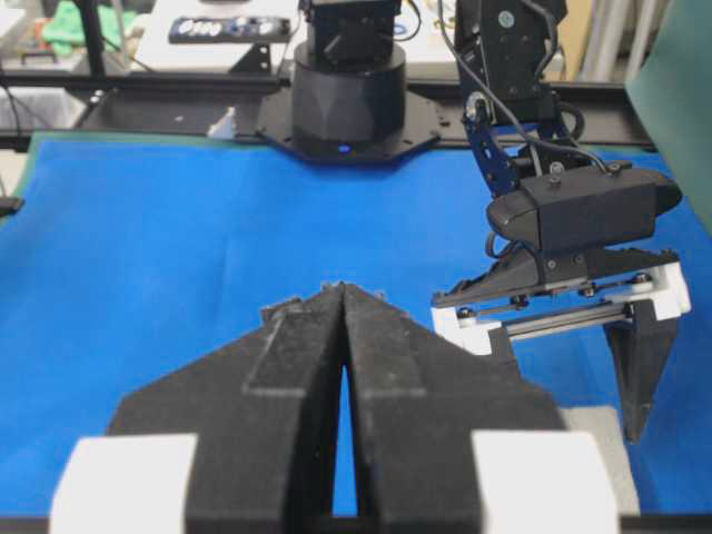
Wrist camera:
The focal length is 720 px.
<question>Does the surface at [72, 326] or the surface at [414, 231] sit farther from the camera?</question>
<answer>the surface at [414, 231]</answer>
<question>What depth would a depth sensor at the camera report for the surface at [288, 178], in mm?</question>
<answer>~736 millimetres</answer>
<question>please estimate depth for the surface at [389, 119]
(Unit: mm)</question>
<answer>~772 millimetres</answer>
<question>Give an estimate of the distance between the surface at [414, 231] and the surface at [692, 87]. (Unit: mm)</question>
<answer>~333 millimetres</answer>
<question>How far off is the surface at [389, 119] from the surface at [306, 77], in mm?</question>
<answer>~100 millimetres</answer>
